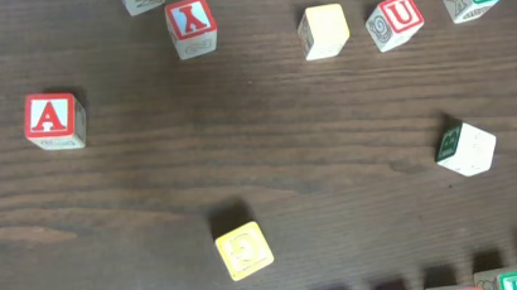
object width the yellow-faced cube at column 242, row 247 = 31 mm
